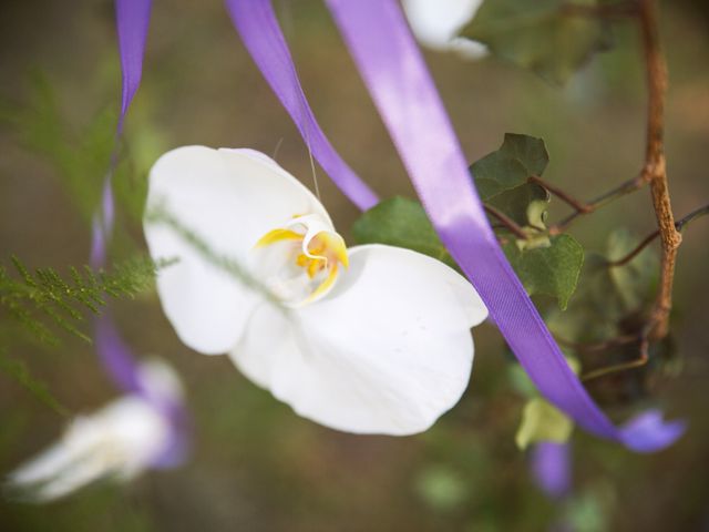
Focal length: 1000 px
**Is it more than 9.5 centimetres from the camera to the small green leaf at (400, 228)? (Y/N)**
Y

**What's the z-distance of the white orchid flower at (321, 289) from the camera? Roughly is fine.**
It's about 23 centimetres away.

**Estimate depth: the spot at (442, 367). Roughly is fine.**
Around 22 centimetres.

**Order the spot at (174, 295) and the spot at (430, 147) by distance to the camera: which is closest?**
the spot at (430, 147)

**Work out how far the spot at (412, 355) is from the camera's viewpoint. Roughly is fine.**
22 centimetres or so.

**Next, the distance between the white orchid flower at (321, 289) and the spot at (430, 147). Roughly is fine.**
The distance is about 5 centimetres.

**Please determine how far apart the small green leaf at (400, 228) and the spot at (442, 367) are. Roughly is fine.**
Just about 3 centimetres.

